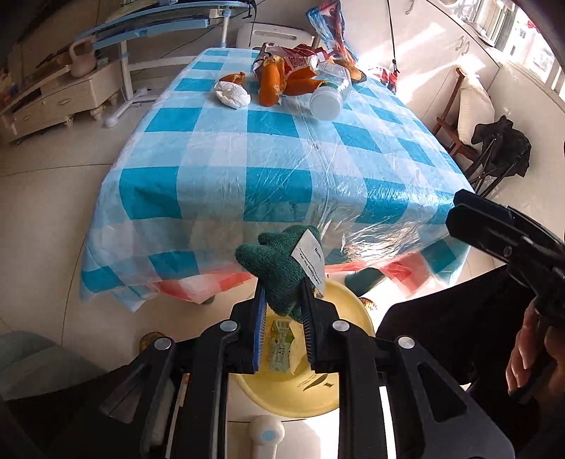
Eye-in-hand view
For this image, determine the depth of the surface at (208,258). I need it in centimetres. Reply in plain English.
The surface at (208,258) sits about 23.9 cm away.

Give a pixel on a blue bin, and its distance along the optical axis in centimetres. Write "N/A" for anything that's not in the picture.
N/A

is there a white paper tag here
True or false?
True.

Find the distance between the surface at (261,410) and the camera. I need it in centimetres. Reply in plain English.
Somewhere near 37.8 cm.

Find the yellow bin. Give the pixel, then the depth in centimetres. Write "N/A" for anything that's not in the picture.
(350,304), 32.0 cm

